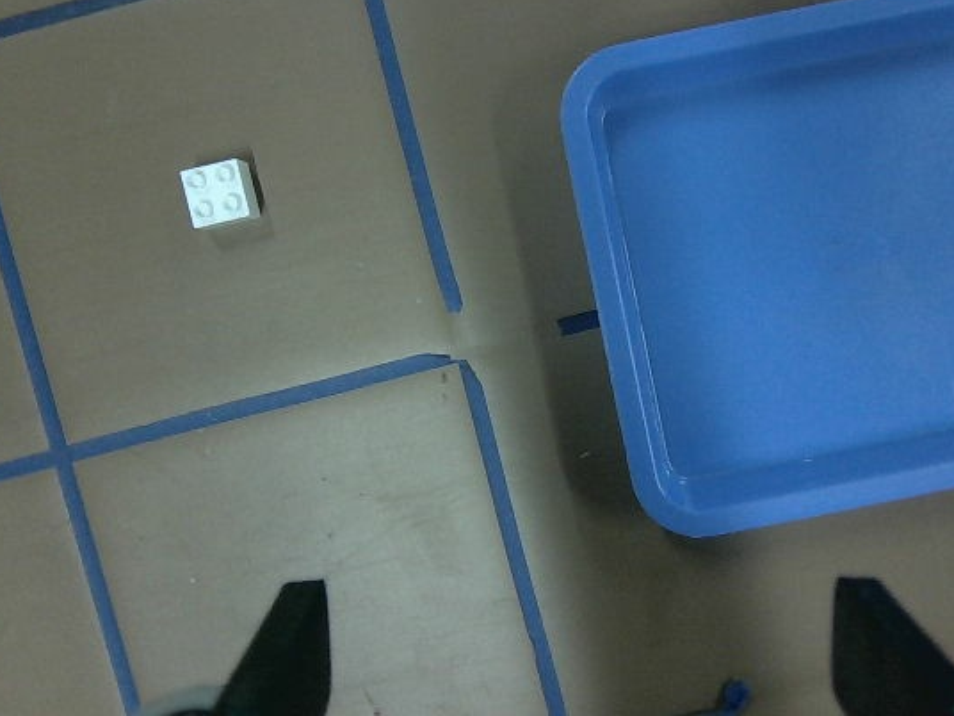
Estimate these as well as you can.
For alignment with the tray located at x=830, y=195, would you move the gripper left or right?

Right.

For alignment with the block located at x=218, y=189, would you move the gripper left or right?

Left.

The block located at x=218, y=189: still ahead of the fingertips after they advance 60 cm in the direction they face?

No.

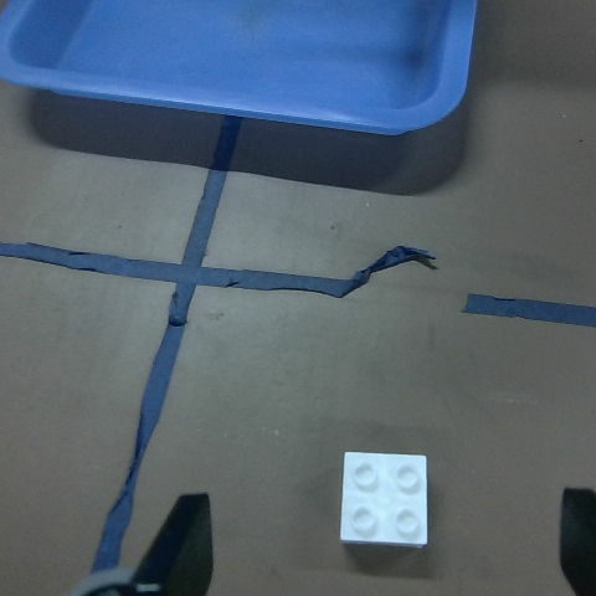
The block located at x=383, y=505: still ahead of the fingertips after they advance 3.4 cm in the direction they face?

Yes.

